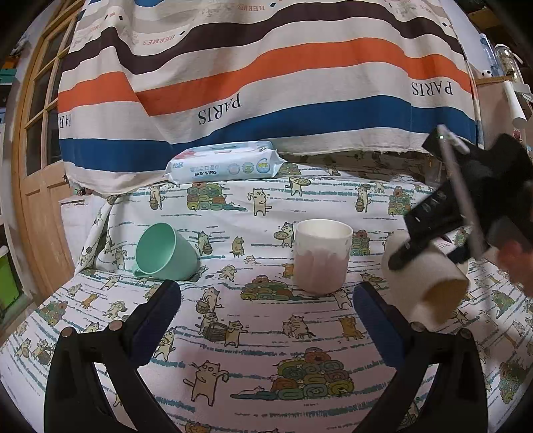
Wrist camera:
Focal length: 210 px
Before I do anything, I need to know how wide the beige square cup at (322, 242) is. Report lengths in metres. approx. 0.077 m
Who's closer to the camera, the beige square cup at (322, 242) or the striped cloth at (158, 78)? the beige square cup
